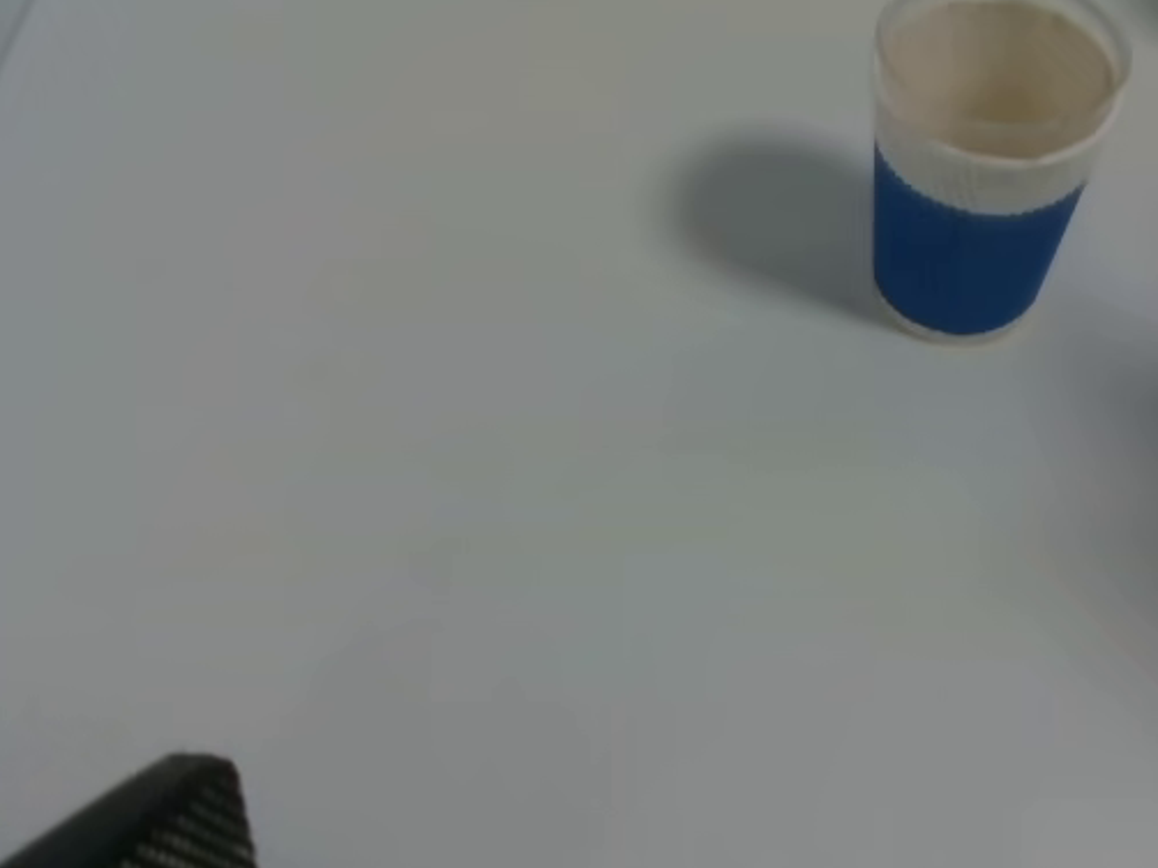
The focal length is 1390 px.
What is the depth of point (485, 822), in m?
0.329
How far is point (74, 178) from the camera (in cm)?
45.5
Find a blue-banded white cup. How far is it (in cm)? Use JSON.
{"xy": [999, 65], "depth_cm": 37.6}
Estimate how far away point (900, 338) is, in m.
0.426
